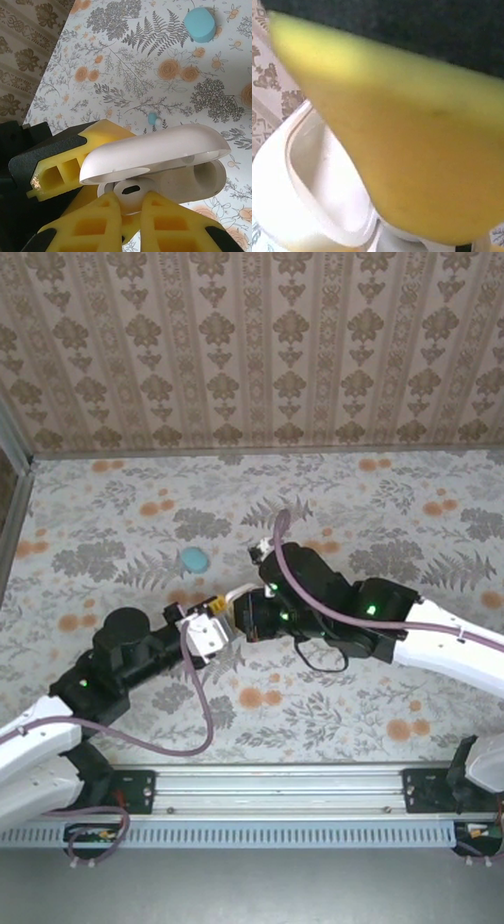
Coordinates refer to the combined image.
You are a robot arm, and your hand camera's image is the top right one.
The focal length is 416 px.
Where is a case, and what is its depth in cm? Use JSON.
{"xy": [302, 196], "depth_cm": 5.5}
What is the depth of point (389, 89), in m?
0.037
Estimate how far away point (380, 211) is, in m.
0.060
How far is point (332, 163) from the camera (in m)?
0.069
